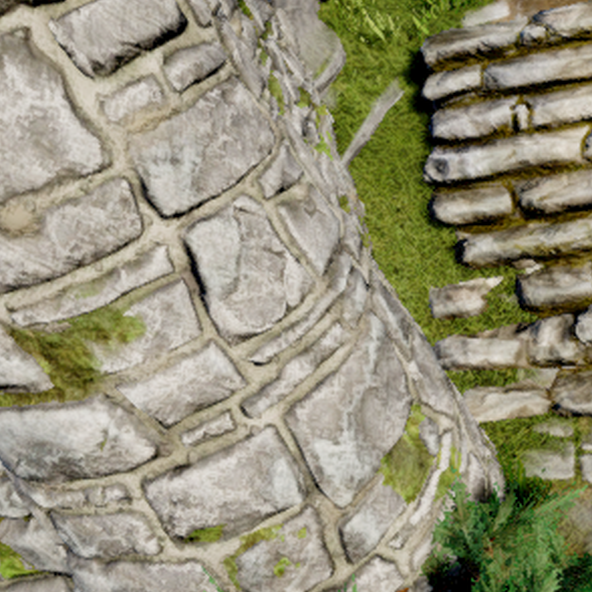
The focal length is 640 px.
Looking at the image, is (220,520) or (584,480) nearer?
(220,520)

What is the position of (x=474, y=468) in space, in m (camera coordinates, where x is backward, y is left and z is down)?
(-3.29, -0.94, 0.88)

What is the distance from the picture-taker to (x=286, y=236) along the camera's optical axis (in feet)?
8.70

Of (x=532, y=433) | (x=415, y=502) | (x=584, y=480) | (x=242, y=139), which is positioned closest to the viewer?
(x=242, y=139)

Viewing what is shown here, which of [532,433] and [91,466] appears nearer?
[91,466]

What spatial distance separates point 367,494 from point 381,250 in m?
2.24

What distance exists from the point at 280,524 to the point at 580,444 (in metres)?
2.04

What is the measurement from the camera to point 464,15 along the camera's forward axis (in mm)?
5446

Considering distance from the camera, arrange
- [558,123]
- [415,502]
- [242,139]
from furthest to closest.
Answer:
[558,123], [415,502], [242,139]

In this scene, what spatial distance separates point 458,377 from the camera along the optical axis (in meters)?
4.24

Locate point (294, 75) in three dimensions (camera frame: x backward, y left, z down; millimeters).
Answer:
(-4686, -19, -1620)

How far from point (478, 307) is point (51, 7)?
3.08 m

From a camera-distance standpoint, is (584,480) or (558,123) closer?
(584,480)

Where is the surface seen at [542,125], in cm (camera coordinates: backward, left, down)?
(-456, -188, -130)

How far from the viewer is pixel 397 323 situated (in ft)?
10.1

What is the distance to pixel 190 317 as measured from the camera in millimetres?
2429

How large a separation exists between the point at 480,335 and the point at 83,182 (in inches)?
113

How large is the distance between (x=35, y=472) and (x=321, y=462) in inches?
41.4

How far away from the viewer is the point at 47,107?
2197 millimetres

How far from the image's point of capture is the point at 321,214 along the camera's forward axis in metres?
2.84

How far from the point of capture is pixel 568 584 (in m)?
2.87

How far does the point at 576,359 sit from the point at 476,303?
0.76m

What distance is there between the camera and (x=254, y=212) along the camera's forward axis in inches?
99.5
